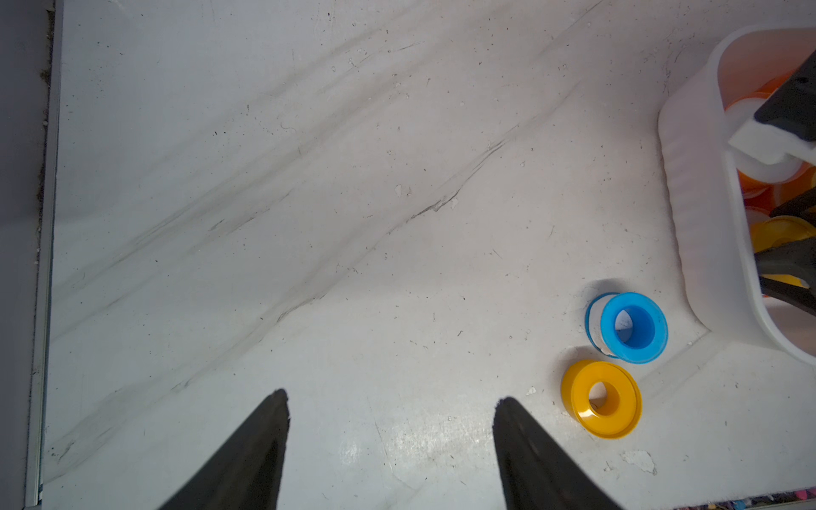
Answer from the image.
If an object sitting exactly at the photo's centre swapped places with the yellow spool at 610,422, which way would that object move, left or right?
Options: right | left
right
If you stood opposite the camera facing the lens, which side is the blue spool at 638,349 on, right or left?
Options: left | right
left
Someone directly behind the camera, looking where it looks, wants to face the blue spool at 638,349. Should they turn right or left?
Options: right | left
right
From the middle of the image, which direction, left or right, should a sideways sweep go so that it reaches the border having never met the yellow spool at 610,422?
Options: right | left
left
